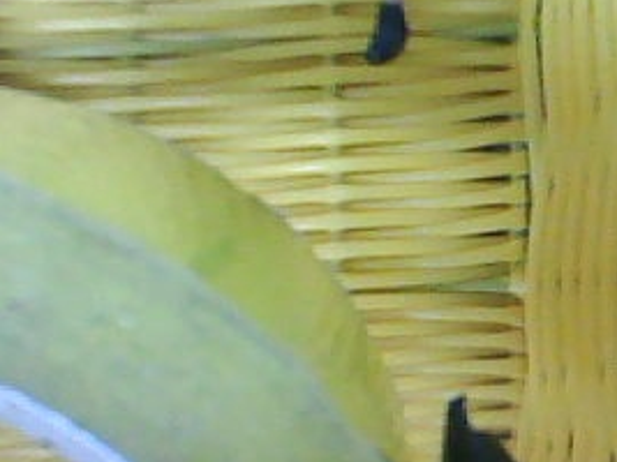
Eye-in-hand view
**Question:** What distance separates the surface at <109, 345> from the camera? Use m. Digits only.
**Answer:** 0.080

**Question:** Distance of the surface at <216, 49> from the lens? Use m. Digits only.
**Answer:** 0.223

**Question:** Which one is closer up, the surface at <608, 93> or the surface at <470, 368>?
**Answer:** surface at <608, 93>

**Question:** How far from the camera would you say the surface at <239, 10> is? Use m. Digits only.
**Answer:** 0.222

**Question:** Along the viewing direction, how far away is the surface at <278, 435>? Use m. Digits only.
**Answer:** 0.083

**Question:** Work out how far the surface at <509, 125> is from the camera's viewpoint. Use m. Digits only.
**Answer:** 0.219

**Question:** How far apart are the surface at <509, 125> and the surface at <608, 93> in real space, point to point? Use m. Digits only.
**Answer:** 0.033

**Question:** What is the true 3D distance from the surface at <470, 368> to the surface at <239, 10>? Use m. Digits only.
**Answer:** 0.083

